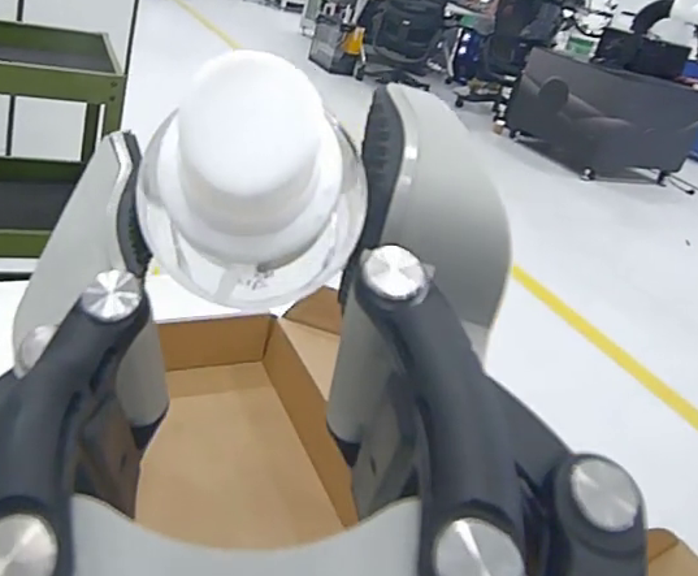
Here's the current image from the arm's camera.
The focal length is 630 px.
Prompt: the depth at the point at x=477, y=0 (m)?
Response: about 4.42 m

Prompt: the depth at the point at x=98, y=382 (m)?
Response: about 0.08 m

Prompt: the depth at the point at x=597, y=239 (m)?
Response: about 2.83 m

Prompt: the depth at the point at x=40, y=189 (m)?
Response: about 1.28 m

Prompt: the depth at the point at x=686, y=206 (m)?
Response: about 3.50 m

